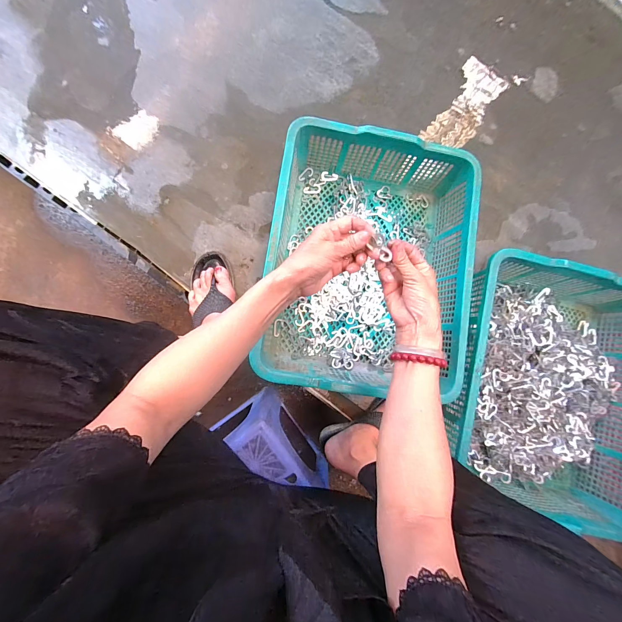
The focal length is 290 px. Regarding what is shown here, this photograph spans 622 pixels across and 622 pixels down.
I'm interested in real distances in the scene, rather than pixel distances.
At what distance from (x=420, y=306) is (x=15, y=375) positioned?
40.3 centimetres

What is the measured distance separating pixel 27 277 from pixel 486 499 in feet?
3.433

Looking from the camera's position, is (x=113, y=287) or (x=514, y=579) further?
(x=113, y=287)

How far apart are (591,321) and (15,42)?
4.684ft

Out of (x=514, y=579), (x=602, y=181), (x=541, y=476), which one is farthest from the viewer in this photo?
(x=602, y=181)

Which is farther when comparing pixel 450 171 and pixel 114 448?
pixel 450 171

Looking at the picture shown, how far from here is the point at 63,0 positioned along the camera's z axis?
0.648 meters

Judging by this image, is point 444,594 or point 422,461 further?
point 422,461

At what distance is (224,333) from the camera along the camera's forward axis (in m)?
0.319

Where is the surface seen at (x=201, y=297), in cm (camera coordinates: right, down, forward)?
(-21.4, -2.7, 56.6)

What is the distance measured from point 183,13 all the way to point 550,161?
37.15 inches

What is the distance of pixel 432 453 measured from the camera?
1.045ft

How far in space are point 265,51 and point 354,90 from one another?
0.223 meters

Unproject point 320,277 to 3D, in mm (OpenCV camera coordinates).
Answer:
(12, -42, 357)

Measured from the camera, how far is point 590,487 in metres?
0.611

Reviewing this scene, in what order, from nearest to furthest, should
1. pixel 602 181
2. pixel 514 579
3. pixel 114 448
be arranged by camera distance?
pixel 114 448 → pixel 514 579 → pixel 602 181

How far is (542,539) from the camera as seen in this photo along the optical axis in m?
0.278

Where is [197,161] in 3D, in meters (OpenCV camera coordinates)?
(-0.248, -0.324, 0.627)

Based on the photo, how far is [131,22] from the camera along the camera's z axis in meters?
0.652

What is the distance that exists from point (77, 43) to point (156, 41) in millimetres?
167

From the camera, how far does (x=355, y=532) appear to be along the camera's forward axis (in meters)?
0.359

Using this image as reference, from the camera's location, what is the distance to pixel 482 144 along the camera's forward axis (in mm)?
697

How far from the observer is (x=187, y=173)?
0.625 meters
